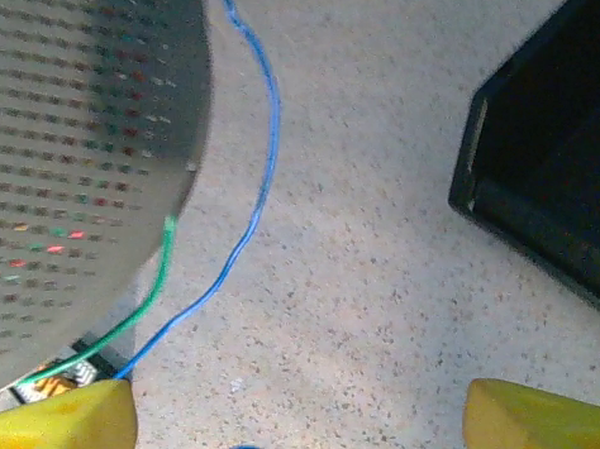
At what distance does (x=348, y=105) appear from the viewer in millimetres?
394

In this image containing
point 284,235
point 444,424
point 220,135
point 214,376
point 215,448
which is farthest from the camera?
point 220,135

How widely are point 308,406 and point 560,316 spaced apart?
0.483 ft

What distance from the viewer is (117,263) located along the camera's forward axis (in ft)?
0.43

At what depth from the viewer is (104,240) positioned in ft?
0.43

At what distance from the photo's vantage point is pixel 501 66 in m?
0.23

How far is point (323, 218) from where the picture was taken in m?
0.36

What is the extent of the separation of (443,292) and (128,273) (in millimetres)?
198

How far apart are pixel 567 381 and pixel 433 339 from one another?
0.07 m

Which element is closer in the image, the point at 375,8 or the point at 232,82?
the point at 375,8

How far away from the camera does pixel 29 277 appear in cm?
12.5

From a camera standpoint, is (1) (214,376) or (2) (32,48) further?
(1) (214,376)

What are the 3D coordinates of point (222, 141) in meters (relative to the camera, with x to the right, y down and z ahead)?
(-0.073, -0.079, 0.464)

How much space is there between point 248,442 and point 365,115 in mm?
244

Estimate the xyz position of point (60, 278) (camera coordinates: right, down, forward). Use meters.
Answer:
(-0.063, 0.014, 0.128)

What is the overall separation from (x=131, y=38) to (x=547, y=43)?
0.635 feet

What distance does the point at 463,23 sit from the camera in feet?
1.21

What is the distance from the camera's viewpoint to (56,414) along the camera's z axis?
7.6cm

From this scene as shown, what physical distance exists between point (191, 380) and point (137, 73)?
27.6 cm

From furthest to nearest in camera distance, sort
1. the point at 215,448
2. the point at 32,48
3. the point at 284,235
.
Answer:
1. the point at 284,235
2. the point at 215,448
3. the point at 32,48

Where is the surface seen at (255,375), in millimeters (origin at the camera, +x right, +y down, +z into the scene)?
(-30, 99, 326)

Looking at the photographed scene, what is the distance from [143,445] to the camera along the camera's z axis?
34.8 cm

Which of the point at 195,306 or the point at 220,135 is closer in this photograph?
the point at 195,306
